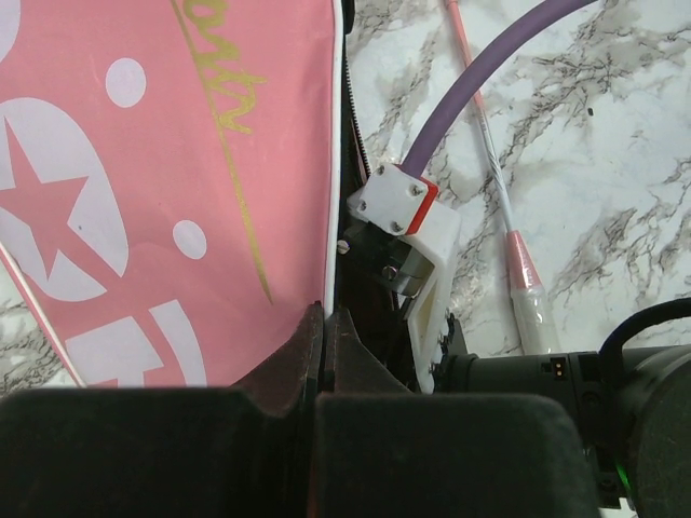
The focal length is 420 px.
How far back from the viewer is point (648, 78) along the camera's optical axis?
0.38 metres

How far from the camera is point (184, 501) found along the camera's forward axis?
30 millimetres

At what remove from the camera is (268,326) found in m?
0.18

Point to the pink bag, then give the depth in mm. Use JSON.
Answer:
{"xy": [162, 194], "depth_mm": 211}

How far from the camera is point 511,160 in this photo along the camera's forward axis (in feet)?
1.11

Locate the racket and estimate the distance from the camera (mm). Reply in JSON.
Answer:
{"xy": [522, 259], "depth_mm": 323}

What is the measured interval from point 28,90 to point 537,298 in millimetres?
361

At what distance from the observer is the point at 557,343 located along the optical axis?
33.4 cm

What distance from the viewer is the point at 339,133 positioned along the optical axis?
153 millimetres

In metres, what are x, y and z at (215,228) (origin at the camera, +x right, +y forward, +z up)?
(-0.062, 0.196, 0.017)

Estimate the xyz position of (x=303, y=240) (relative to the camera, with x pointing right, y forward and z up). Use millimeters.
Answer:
(-18, 167, 9)

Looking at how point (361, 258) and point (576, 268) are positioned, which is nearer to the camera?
point (361, 258)

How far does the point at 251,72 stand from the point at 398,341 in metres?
0.13

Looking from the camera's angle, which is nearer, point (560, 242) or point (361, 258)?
point (361, 258)

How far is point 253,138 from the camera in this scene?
0.598 ft

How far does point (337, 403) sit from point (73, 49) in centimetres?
27.2

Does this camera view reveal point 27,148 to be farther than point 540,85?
No

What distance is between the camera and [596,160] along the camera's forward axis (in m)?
0.36

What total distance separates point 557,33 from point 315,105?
0.30 metres
